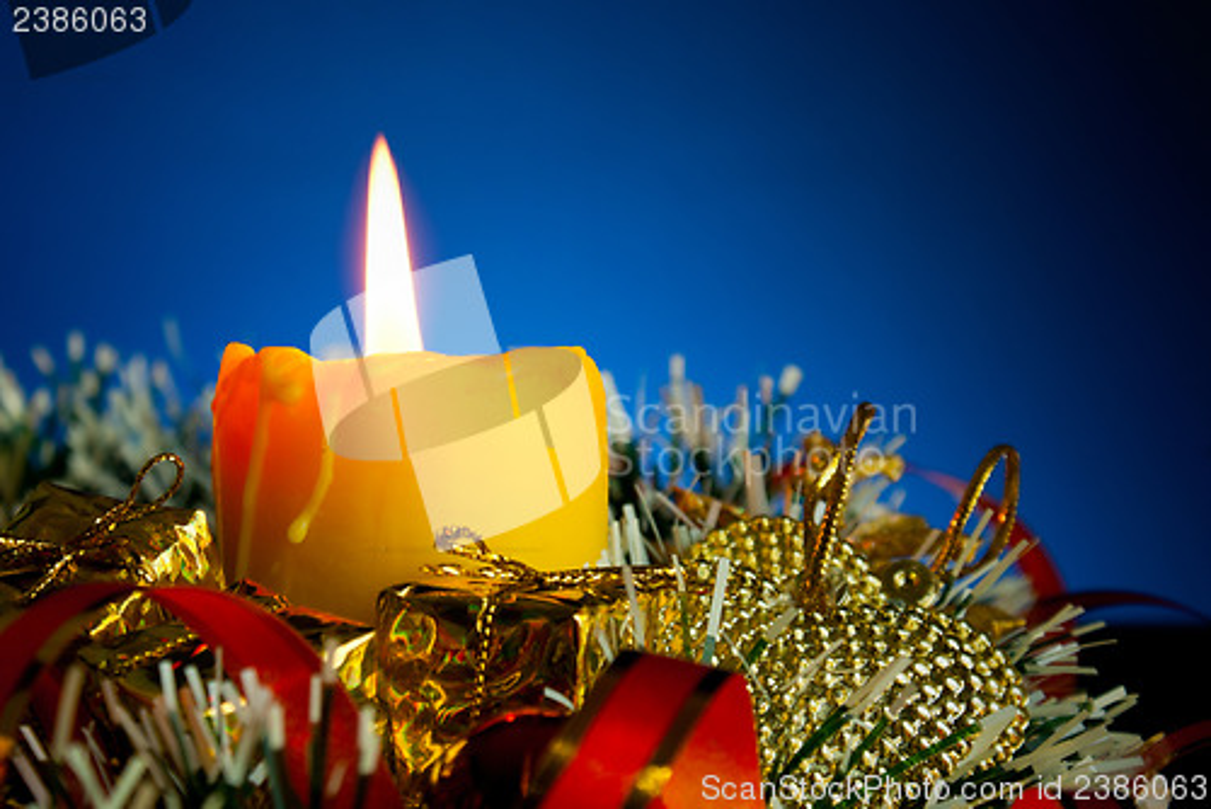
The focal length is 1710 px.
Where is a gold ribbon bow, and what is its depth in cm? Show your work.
Pixel: (534, 584)
Opposite edges: (427, 572), (696, 582)
Size in pixels = √((696 − 427)² + (582 − 572)²) = 269 px
Physical size ≈ 3.5 cm
Distance = focal length × physical size ÷ size in pixels = 1710 × 3.5 ÷ 269 = 22.2 cm
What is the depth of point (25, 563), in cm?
21.7
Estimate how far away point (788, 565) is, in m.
0.25
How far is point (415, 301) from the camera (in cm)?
26.1
